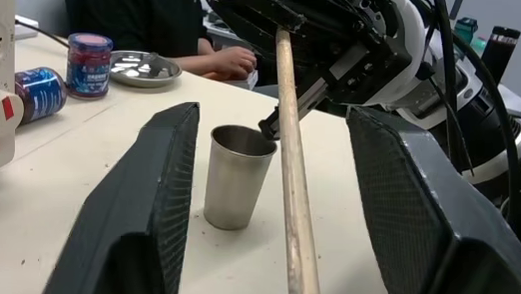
Measure longest side of the steel cup at pixel 236,173.

about 9.7cm

For my lab report, what is the width of the steel cup at pixel 236,173?

about 4.9cm

